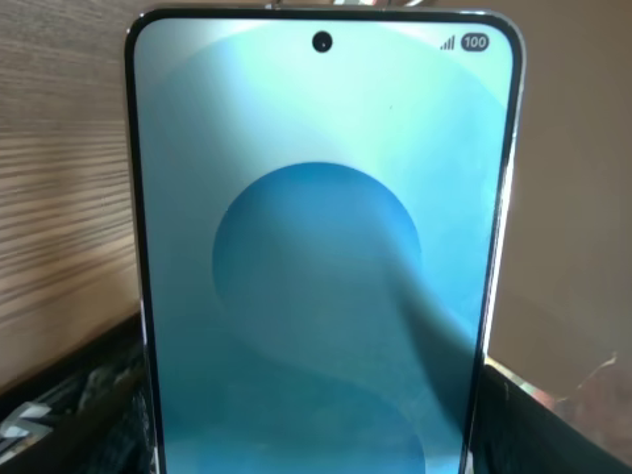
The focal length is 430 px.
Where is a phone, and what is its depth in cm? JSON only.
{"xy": [321, 119], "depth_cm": 7.6}
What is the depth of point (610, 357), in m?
0.805
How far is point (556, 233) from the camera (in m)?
0.775
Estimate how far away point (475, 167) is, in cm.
7.7
